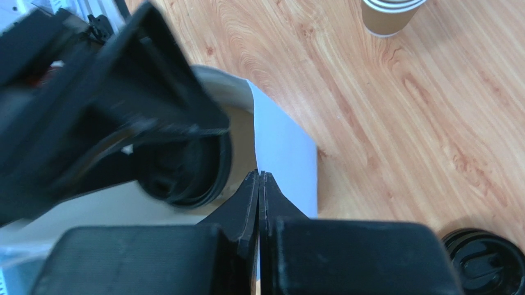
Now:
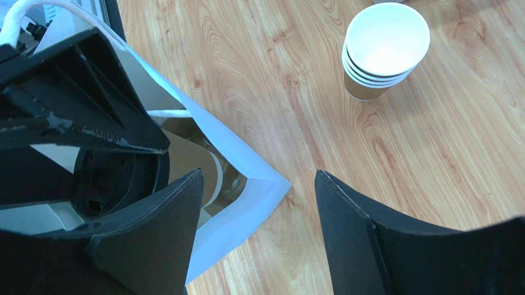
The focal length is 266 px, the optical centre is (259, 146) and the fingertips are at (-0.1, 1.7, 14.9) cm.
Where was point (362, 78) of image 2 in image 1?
[383, 2]
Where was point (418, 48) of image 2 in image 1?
out of view
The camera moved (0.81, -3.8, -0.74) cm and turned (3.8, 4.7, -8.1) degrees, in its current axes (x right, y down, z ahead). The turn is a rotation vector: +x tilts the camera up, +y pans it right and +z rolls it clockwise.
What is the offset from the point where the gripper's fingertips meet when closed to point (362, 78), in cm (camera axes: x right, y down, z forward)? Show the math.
In image 1: (383, 2)
Lens distortion: small
Corrected for the turn = (383, 2) rotated by (-3.8, -4.7, 8.1) degrees = (371, 45)
Disparity in y = 45 - 78 = -33 px
Pixels from centre = 45 - 146 = -101 px
Depth = (focal length * move down - pixels from centre * move ahead) / disparity = (266 * (-3.8) - (-101) * (-0.74)) / (-33) = (-1010.8 - 74.74) / (-33) = -1085.54 / (-33) = 32.9 cm
Right of the camera ~ 12.9 cm
Down from the camera ~ -8.6 cm
Offset = (right, down, depth) - fingertips = (12.9, -8.6, 32.9) - (-0.1, 1.7, 14.9) = (13.0, -10.3, 18.0) cm
Between the fingers? no
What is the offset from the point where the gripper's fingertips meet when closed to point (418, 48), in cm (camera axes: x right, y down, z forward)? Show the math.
In image 1: out of view, so can't triangulate
Depth by eye ~ 28.6 cm
Right of the camera ~ 17.4 cm
Down from the camera ~ -10.7 cm
Offset = (right, down, depth) - fingertips = (17.4, -10.7, 28.6) - (-0.1, 1.7, 14.9) = (17.5, -12.4, 13.7) cm
Between the fingers? no
